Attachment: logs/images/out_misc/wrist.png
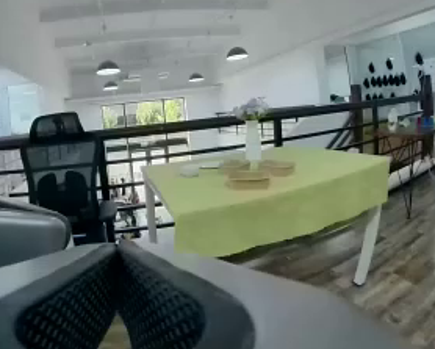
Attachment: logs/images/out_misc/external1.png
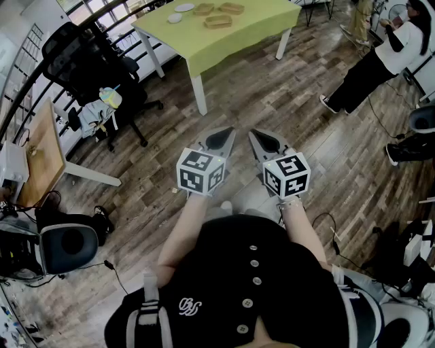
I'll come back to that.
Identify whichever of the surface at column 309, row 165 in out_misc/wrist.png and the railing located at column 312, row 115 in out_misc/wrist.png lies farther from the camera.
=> The railing located at column 312, row 115 in out_misc/wrist.png
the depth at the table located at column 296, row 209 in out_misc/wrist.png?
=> 98.6 cm
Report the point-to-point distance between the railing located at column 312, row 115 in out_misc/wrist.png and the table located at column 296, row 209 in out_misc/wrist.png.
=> 145.1 cm
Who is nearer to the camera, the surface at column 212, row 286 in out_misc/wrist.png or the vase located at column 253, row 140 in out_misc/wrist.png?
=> The surface at column 212, row 286 in out_misc/wrist.png
